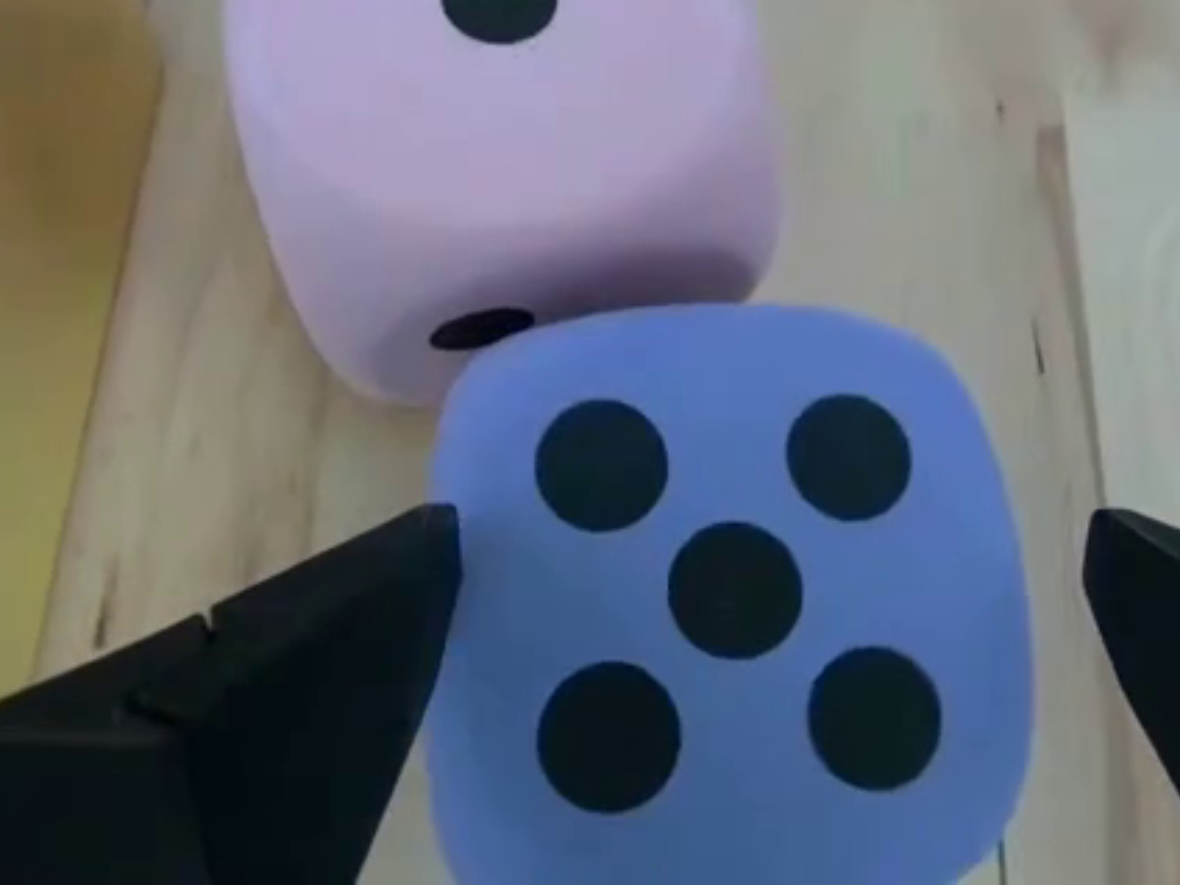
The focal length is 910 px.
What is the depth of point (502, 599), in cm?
11.0
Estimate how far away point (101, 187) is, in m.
0.183
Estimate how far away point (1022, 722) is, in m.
0.114
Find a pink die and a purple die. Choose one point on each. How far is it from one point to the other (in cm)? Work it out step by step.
Pink die: pixel (496, 121), depth ~ 12.8 cm
Purple die: pixel (724, 588), depth ~ 11.3 cm
Offset in the image plane ~ 7.0 cm
Depth offset = 12.8 - 11.3 = 1.5 cm
Total distance = sqrt(offset in the image plane**2 + depth offset**2) = sqrt(7.0**2 + 1.5**2) = 7.2 cm
